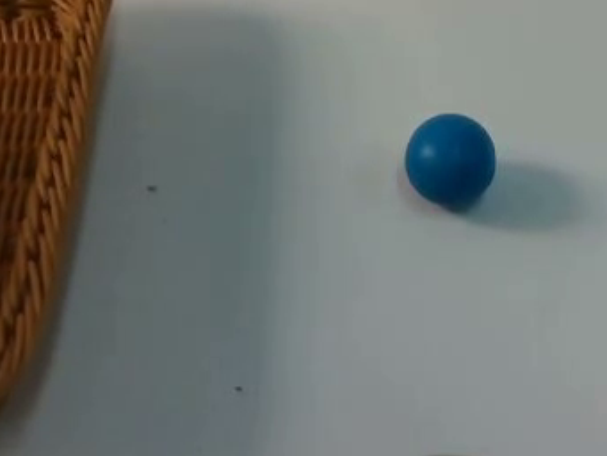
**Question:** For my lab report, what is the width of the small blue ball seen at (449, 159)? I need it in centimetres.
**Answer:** 4.3 centimetres

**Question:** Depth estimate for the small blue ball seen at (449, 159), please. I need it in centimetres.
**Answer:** 49.7 centimetres

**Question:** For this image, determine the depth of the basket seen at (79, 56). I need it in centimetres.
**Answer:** 48.6 centimetres

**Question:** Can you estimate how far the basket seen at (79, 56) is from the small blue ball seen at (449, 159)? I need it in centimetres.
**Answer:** 17.2 centimetres

